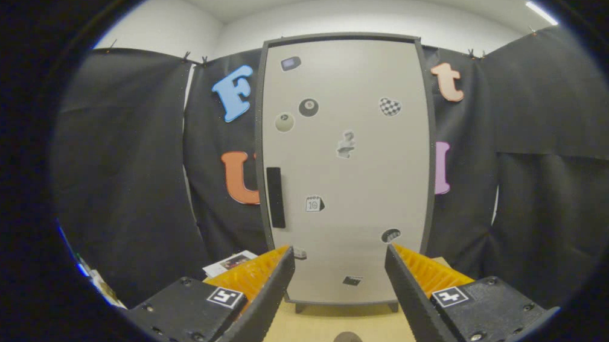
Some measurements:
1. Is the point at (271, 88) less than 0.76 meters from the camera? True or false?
True
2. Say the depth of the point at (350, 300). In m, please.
0.443 meters
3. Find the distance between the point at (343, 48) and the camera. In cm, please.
38.0 centimeters
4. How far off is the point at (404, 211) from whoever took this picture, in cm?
39.1 centimeters
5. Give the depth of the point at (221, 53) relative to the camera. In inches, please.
44.9 inches
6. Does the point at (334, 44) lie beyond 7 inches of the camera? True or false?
True
